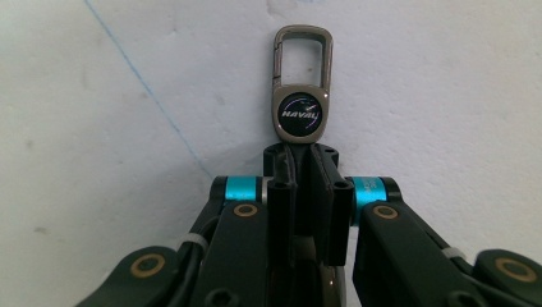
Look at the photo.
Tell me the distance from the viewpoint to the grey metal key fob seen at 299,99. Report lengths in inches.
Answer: Around 3.2 in.
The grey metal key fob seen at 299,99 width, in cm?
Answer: 2.2 cm, roughly.
